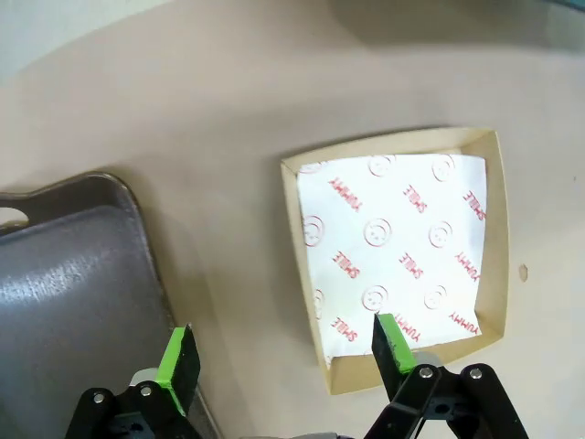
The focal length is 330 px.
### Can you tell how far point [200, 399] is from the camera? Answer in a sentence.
The z-distance from the camera to point [200, 399] is 21.1 centimetres.

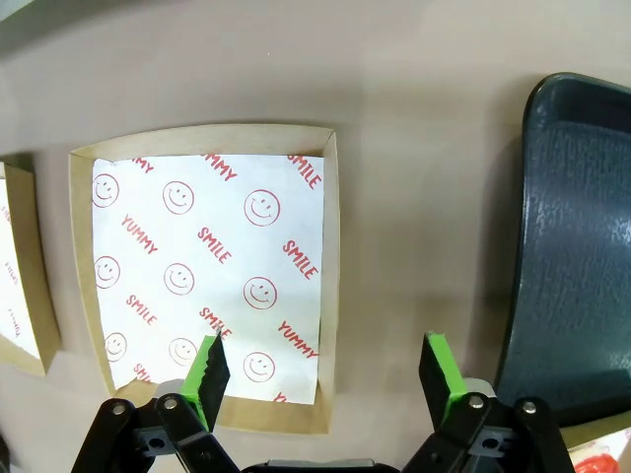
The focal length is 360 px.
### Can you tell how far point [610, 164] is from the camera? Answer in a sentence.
The z-distance from the camera to point [610, 164] is 14.3 centimetres.

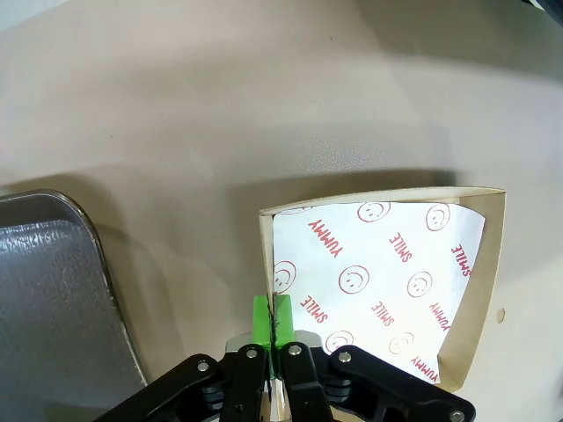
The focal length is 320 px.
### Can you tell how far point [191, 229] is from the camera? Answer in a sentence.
The z-distance from the camera to point [191, 229] is 15.8 centimetres.

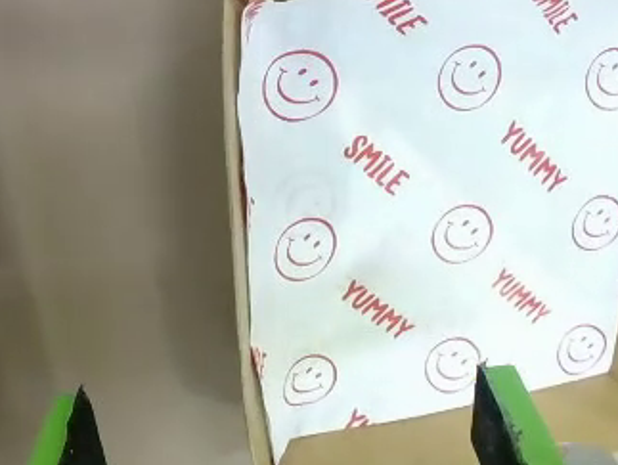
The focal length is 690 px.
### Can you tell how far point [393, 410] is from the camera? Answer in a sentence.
The z-distance from the camera to point [393, 410] is 21.2 centimetres.

